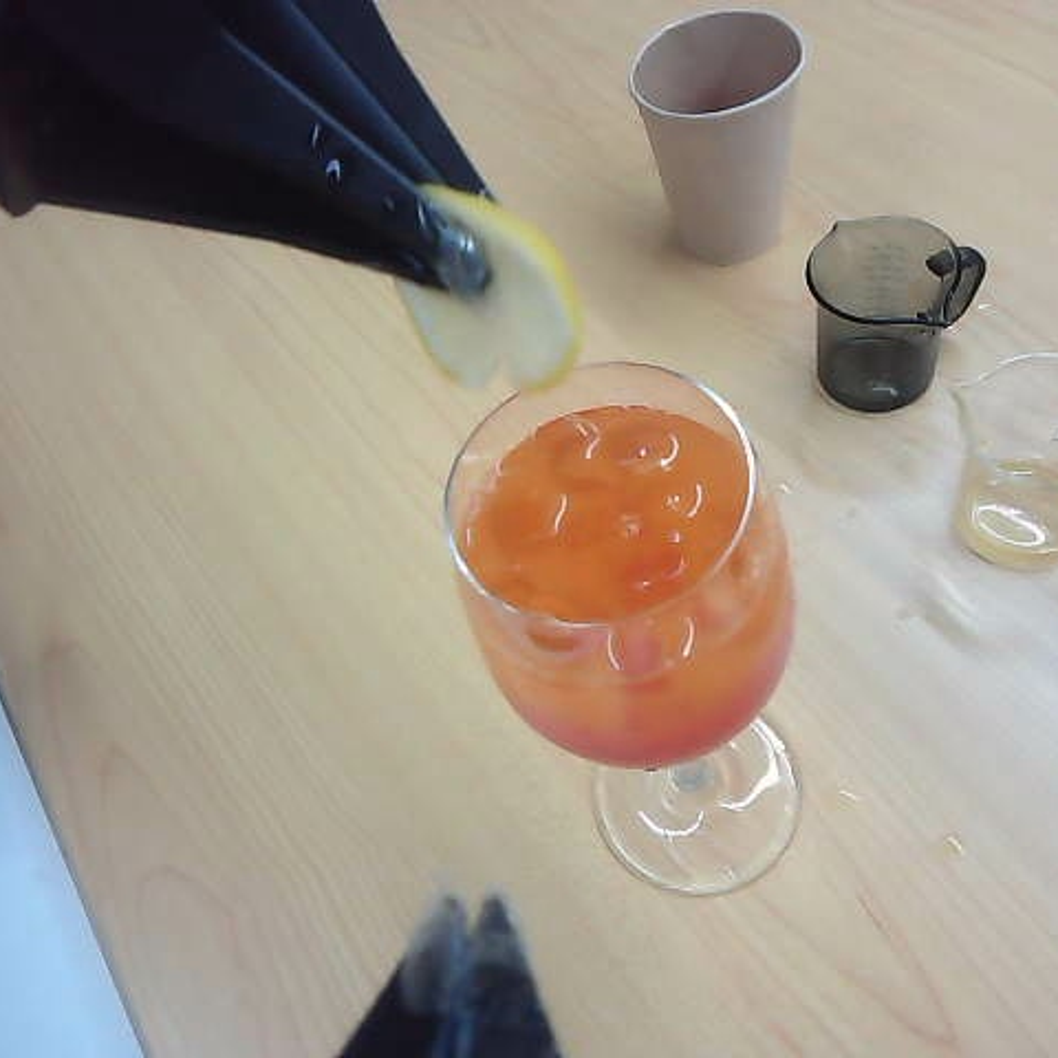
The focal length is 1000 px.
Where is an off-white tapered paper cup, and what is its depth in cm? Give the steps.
Position in the image: (715, 78)
Endpoints: (645, 123), (789, 144)
Apparent size = sqrt((789 - 645)^2 + (144 - 123)^2) = 146 px
Actual size: about 6.6 cm
Depth = focal length * actual size / apparent size = 1000 * 6.6 / 146 = 45.2 cm
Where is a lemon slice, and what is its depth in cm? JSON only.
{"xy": [519, 325], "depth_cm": 18.4}
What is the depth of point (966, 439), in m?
0.414
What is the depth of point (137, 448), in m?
0.520
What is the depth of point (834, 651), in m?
0.386
